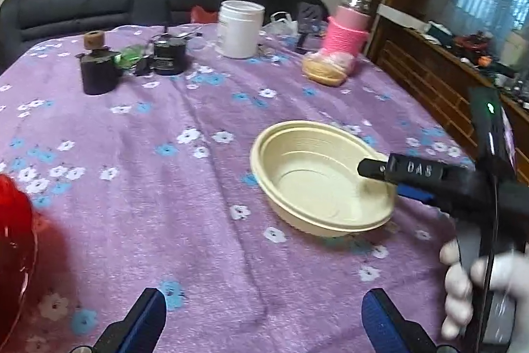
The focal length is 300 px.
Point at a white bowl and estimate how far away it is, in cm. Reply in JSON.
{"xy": [302, 163], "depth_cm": 31.2}
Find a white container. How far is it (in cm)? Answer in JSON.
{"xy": [240, 18], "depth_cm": 45.8}
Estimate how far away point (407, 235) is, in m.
0.296
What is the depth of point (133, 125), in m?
0.329
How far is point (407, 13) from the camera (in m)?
1.170
